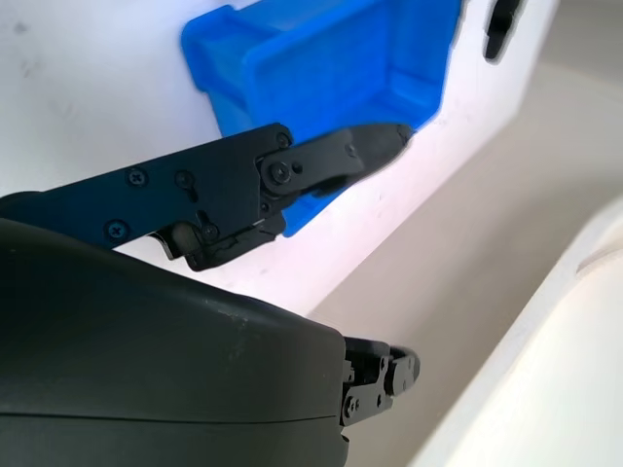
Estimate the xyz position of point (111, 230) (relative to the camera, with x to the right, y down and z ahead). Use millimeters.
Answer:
(-38, -1, 70)

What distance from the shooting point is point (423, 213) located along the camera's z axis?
835 mm

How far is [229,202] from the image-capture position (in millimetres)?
82

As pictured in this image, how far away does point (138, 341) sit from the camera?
0.187 ft

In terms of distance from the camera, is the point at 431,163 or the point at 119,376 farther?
the point at 431,163

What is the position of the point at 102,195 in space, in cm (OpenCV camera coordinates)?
(-3.9, -0.7, 6.8)

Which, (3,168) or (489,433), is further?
(489,433)

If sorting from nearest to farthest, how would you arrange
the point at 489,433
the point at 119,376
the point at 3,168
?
1. the point at 119,376
2. the point at 3,168
3. the point at 489,433

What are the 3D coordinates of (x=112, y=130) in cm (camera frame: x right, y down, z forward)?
(-14.0, -7.0, 25.6)

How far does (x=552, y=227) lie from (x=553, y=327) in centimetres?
23.4

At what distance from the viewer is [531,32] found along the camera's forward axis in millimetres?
695

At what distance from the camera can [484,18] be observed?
536 mm

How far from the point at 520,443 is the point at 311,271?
44.8 centimetres

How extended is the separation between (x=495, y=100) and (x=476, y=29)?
0.247 m

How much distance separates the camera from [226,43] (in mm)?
239

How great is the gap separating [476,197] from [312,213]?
634mm

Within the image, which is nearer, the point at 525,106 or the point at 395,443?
the point at 395,443

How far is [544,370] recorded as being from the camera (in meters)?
0.673

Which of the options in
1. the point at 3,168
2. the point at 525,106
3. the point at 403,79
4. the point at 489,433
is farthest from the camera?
the point at 525,106

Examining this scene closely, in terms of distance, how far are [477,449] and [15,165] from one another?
2.174 ft

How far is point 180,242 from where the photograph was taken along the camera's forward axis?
0.264ft

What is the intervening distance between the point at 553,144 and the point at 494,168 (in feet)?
0.522

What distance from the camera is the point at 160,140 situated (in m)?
0.285
